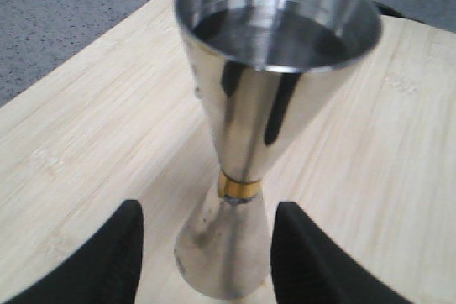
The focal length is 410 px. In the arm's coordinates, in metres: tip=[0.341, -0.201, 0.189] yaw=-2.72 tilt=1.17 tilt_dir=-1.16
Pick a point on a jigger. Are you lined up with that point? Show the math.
Jigger: at (276, 32)
Going straight down, the gripper lands at: (209, 229)
Error right in the image ~ 0.014 m
Error up in the image ~ 0.030 m
Image right, in the arm's axes = (cos(yaw), sin(yaw)) = (cos(-2.72), sin(-2.72)) = (-0.912, -0.409)
Image up, in the arm's axes = (-sin(yaw), cos(yaw)) = (0.409, -0.912)
Move = error right * image right + error up * image up = 0.014 * (-0.912, -0.409) + 0.030 * (0.409, -0.912) = (0.000, -0.033) m
Goal = tip + move = (0.341, -0.201) + (0.000, -0.033) = (0.341, -0.234) m
Distance to move = sqrt(0.000**2 + (-0.033)**2) = 0.033 m
Lined up (within 0.02 m)? 0.033 >= 0.02, so no
